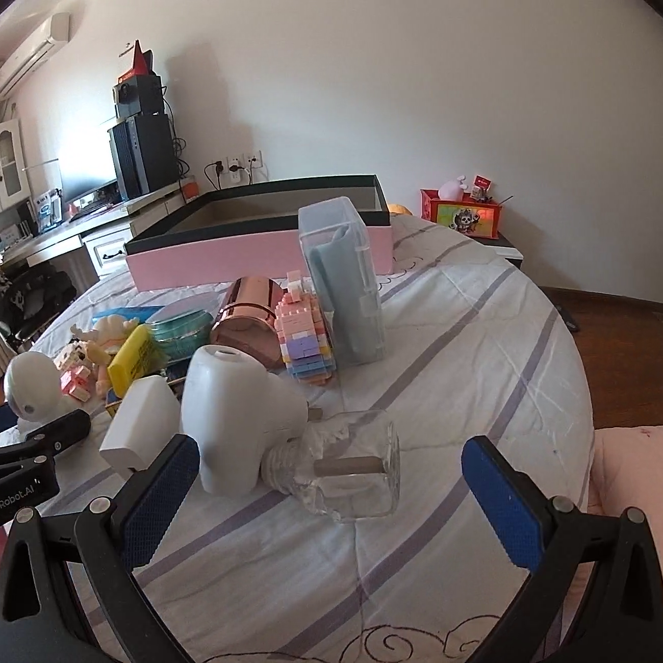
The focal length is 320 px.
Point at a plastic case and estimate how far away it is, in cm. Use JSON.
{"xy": [335, 245], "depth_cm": 15.4}
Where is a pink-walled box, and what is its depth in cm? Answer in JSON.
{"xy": [241, 231], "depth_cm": 26.4}
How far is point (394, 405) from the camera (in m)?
0.161
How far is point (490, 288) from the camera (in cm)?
24.4
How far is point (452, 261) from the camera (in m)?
0.289
